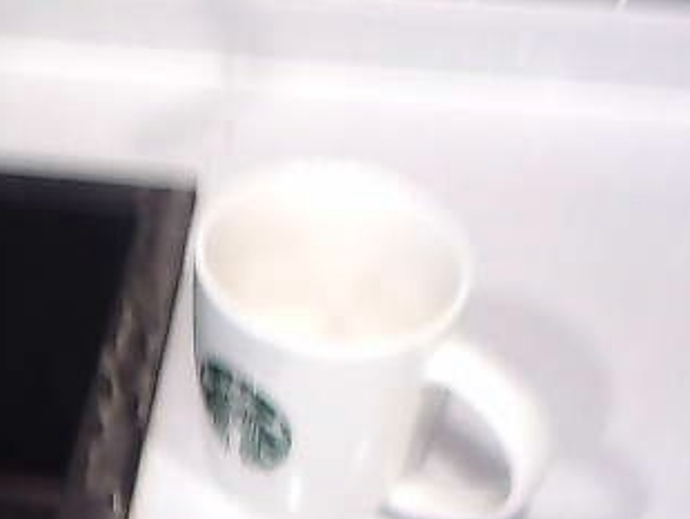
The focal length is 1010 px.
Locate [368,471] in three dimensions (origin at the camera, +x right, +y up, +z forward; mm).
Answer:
(7, -67, 331)

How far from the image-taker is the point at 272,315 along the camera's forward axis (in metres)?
0.358

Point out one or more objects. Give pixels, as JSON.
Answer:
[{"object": "mug", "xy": [332, 339]}]

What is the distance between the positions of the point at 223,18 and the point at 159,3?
0.036 meters

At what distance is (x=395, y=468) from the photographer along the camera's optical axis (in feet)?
1.112

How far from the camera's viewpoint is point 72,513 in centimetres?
33.8

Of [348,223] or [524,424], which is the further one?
[348,223]

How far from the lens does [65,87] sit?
0.536m

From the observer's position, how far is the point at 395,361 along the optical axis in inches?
11.59

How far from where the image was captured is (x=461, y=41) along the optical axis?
553mm

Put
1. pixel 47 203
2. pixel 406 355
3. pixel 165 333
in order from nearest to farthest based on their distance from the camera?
pixel 406 355
pixel 165 333
pixel 47 203

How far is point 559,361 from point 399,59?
0.212 meters

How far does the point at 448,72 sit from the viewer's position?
565 mm

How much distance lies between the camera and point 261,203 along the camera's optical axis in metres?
0.333

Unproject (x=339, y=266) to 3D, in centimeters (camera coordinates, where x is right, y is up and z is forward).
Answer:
(-0.2, -0.2, 36.0)

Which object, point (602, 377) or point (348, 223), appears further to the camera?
point (602, 377)

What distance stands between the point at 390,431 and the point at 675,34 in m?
0.327

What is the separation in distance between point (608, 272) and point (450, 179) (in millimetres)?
87
